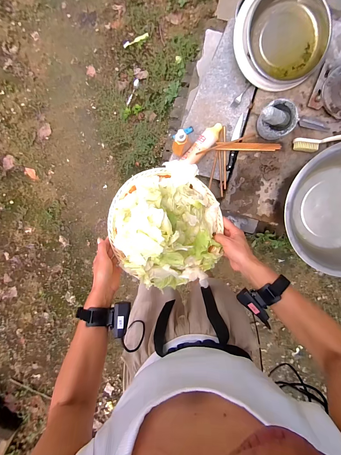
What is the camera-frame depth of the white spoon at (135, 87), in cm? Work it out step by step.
Opposite edges: (137, 78), (127, 106)
Actual size across the line of sight ~ 18.9 cm
Apparent size = sqrt((137 - 127)**2 + (106 - 78)**2) = 30 px
Focal length ~ 210 px
Distance from the camera = focal length * actual size / apparent size = 210 * 18.9 / 30 = 132.3 cm
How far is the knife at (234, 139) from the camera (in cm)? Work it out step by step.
Opposite edges: (241, 113), (228, 172)
Actual size across the line of sight ~ 22.9 cm
Apparent size = sqrt((241 - 228)**2 + (172 - 113)**2) = 60 px
Distance from the camera = focal length * actual size / apparent size = 210 * 22.9 / 60 = 80.2 cm
